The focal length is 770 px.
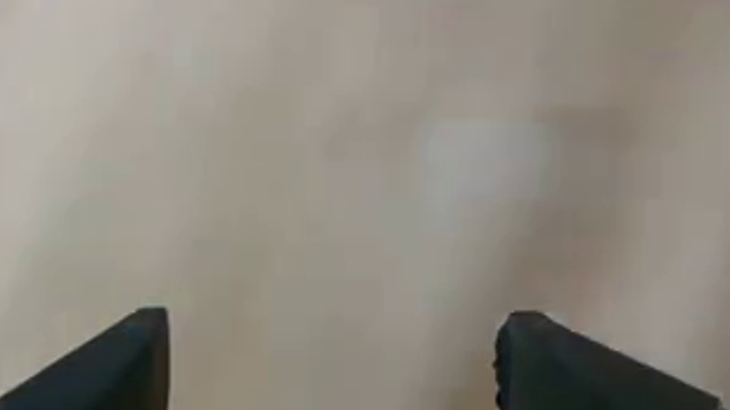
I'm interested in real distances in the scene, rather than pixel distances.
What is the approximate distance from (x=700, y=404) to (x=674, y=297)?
0.168 meters

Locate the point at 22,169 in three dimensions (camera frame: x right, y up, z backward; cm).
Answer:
(-11.5, 1.2, -24.6)

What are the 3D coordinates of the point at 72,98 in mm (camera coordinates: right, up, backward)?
(-99, 36, -250)

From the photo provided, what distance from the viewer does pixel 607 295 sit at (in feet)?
0.783

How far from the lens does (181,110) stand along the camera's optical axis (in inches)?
9.80

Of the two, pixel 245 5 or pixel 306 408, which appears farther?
pixel 245 5

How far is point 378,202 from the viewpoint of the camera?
244mm

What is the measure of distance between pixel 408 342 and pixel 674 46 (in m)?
0.124

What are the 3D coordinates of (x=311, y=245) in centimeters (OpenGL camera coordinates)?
(-1.7, -1.3, -24.1)

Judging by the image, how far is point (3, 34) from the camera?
0.832 feet

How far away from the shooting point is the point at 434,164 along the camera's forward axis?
0.806ft

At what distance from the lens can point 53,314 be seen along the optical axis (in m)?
0.237

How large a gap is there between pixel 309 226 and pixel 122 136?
0.228 feet

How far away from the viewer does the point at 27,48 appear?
9.96 inches

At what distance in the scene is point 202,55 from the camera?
252 mm

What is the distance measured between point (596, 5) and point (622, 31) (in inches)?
0.46

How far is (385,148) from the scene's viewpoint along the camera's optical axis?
247 mm

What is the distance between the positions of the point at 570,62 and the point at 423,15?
0.159 feet

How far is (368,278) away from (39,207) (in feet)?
0.363
